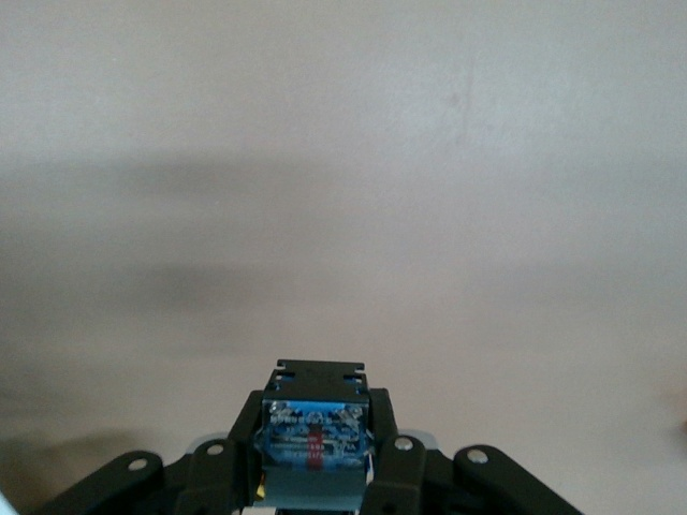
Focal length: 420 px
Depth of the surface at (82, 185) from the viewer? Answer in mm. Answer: 339
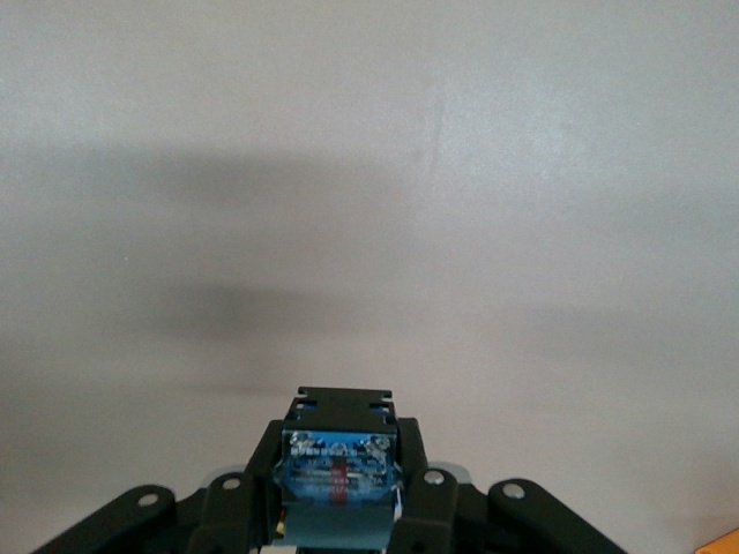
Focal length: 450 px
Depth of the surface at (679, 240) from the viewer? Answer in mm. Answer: 309
